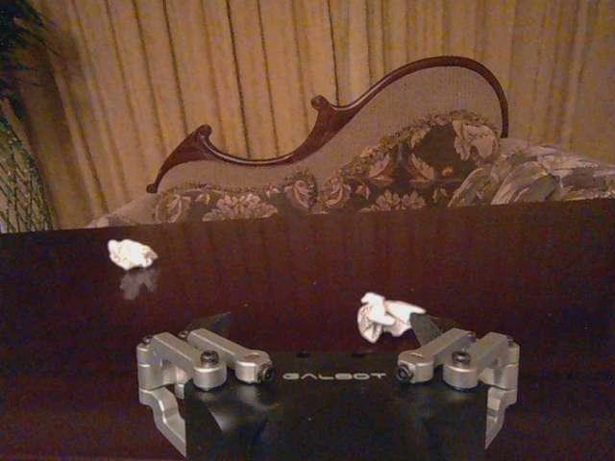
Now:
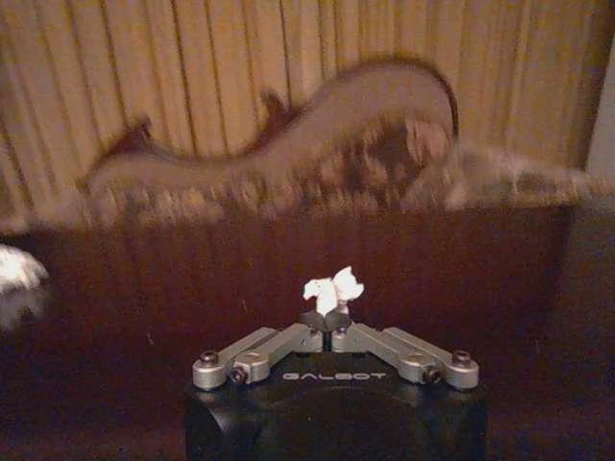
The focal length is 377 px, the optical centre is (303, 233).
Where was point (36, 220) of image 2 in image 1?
[114, 217]
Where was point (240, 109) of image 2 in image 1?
[291, 115]
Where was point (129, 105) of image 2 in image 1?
[189, 115]
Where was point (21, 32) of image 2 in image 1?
[100, 53]
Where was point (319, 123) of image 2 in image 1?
[367, 126]
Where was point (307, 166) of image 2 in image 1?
[356, 167]
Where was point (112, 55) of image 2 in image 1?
[176, 69]
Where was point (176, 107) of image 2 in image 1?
[231, 114]
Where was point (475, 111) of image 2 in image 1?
[527, 110]
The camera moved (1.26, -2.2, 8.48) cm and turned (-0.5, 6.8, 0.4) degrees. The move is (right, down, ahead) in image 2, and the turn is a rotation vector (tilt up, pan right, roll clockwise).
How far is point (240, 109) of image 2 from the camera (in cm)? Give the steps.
Same point in image 1: (291, 115)
Lens distortion: small
Corrected for the turn = (291, 115) rotated by (0.5, -6.8, -0.4) degrees = (245, 110)
Disparity in x = 245 − 240 = 5 px, too small to triangulate
Depth by eye ≈ 208.9 cm
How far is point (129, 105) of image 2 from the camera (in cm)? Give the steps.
Same point in image 1: (189, 115)
Lens distortion: small
Corrected for the turn = (189, 115) rotated by (0.5, -6.8, -0.4) degrees = (137, 107)
Disparity in x = 137 − 129 = 8 px, too small to triangulate
Depth by eye ≈ 206.0 cm
